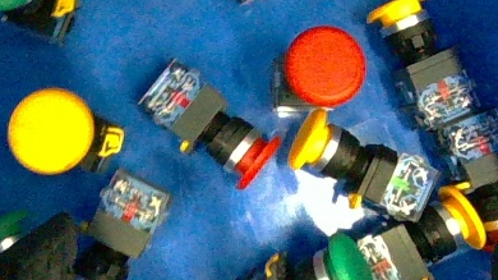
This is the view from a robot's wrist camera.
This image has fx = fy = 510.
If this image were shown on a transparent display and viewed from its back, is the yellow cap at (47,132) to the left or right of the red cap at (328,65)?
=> right
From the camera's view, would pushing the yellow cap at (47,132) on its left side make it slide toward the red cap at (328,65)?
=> yes
